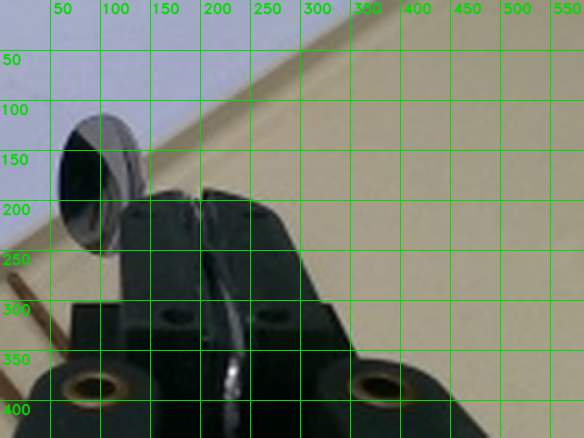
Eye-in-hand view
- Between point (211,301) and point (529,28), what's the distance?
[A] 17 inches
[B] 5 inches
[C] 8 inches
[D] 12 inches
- D
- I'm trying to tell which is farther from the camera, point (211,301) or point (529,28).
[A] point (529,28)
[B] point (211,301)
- A
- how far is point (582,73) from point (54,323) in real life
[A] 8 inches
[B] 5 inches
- A
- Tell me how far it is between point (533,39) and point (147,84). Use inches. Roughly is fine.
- 6 inches
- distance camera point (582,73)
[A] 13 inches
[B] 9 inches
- A
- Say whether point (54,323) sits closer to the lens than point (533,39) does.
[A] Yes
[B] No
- A
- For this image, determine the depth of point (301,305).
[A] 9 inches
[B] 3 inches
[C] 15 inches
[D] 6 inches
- B
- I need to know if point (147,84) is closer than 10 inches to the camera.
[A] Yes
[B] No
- B
